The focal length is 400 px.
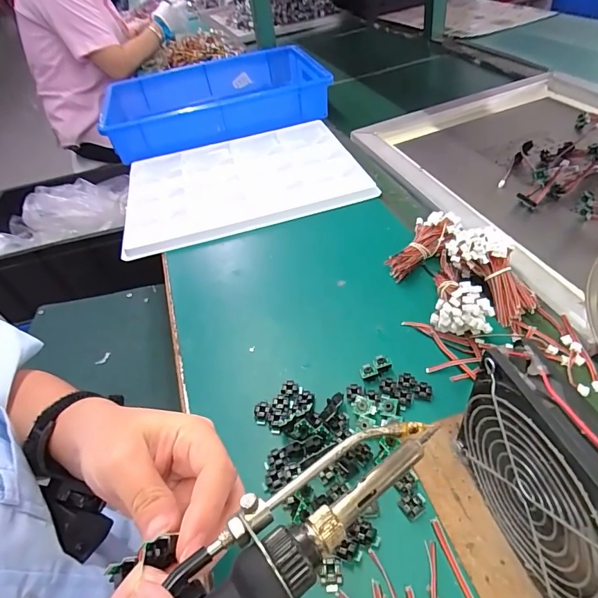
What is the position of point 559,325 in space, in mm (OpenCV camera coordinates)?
(243, 24, 376)

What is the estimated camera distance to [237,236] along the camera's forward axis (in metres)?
0.549

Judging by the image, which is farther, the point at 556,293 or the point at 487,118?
the point at 487,118

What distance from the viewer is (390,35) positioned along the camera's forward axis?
1.224 meters

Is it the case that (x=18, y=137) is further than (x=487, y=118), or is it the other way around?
(x=18, y=137)

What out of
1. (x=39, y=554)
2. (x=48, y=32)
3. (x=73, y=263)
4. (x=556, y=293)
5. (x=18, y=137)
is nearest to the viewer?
(x=39, y=554)

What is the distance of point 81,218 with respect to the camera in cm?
108.0

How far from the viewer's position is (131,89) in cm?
91.1

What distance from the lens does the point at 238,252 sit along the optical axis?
538 mm

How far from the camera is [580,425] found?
187 millimetres

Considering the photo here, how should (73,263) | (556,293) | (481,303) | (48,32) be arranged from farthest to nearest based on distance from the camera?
(48,32)
(73,263)
(556,293)
(481,303)

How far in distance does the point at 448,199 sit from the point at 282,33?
3.984 ft

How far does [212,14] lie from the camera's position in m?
1.681

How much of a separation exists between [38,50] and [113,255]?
0.692 meters

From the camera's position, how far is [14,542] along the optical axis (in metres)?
0.209

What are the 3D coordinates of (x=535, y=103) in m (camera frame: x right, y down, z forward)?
(0.429, -0.354, 0.729)

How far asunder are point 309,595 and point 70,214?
3.687 ft

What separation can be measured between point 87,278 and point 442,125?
0.872 metres

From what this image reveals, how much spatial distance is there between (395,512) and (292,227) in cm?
36.4

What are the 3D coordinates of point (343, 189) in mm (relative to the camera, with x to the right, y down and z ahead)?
(64, -157, 578)

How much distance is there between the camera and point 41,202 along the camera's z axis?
1095 mm

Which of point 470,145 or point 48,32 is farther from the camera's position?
point 48,32

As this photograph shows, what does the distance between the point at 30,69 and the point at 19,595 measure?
145.3cm
